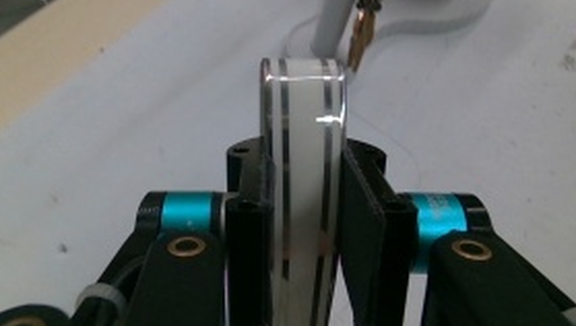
**Question:** is the spot at (449, 108) nearer to camera compared to the spot at (290, 104)
True or false?
**Answer:** False.

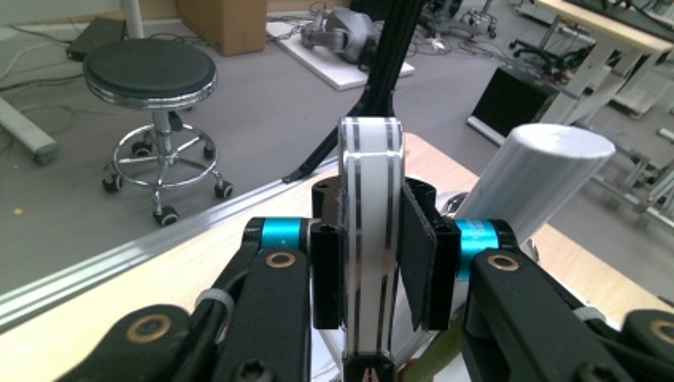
**Question:** is the white cylinder @ (549, 171) nearer to camera compared to the spot at (231, 75)
True or false?
**Answer:** True.

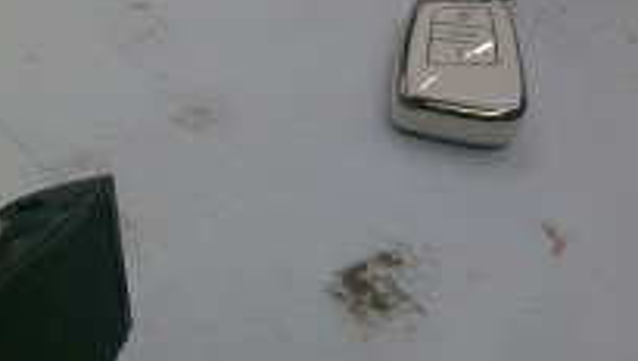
**Question:** is the spot at (543, 331) nearer to camera compared to the spot at (169, 91)
True or false?
**Answer:** True.

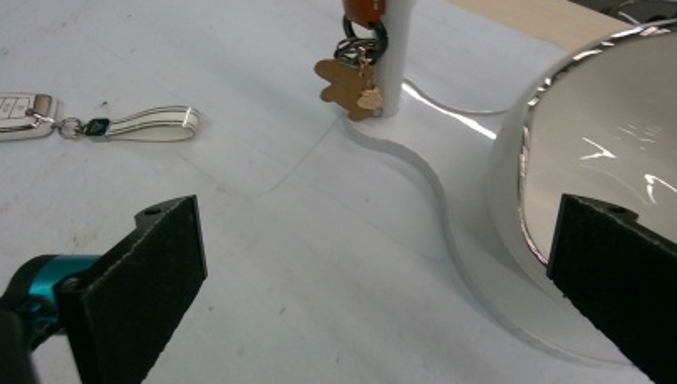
**Question:** is the white key fob @ (15, 116) nearer to camera compared to the spot at (263, 306)
True or false?
**Answer:** False.

